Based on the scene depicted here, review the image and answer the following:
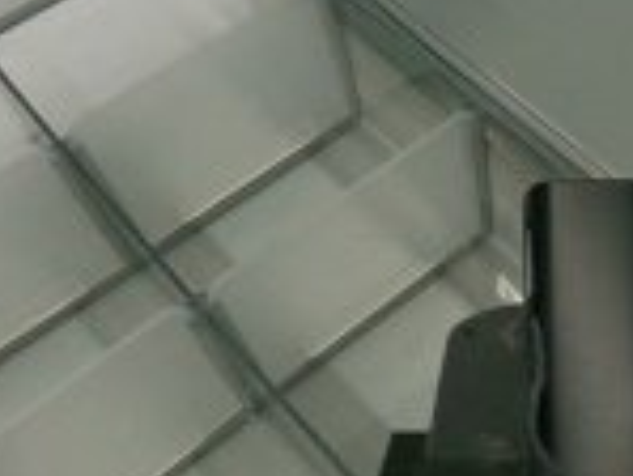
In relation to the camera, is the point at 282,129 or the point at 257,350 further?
the point at 282,129

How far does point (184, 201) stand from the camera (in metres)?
0.221

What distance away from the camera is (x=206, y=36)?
0.242 metres

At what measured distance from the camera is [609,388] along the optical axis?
8.7cm

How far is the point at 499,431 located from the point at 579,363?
20mm

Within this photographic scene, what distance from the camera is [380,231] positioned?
183 mm

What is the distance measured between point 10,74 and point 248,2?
2.28 inches

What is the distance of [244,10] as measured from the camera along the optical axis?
244 millimetres

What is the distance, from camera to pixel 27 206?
0.197m

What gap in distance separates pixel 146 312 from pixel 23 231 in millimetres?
32

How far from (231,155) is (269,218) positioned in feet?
0.056

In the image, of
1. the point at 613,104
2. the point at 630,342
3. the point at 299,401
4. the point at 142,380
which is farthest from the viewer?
the point at 613,104

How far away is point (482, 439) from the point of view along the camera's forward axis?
7.2cm

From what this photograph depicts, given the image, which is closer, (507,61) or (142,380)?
(142,380)

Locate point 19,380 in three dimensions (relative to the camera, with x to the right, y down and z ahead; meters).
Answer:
(-0.062, 0.031, 0.214)

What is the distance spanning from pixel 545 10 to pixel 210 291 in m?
0.126

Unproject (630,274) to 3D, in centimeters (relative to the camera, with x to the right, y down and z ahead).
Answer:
(3.2, 0.3, 9.2)

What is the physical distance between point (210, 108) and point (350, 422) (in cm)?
7.3

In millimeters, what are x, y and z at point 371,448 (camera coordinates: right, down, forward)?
(11, 42, 187)

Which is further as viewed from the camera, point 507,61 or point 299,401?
point 507,61

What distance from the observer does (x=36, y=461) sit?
165 millimetres

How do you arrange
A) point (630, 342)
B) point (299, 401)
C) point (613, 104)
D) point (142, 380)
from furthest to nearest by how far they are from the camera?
point (613, 104) → point (299, 401) → point (142, 380) → point (630, 342)

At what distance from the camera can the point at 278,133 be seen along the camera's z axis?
0.738 ft
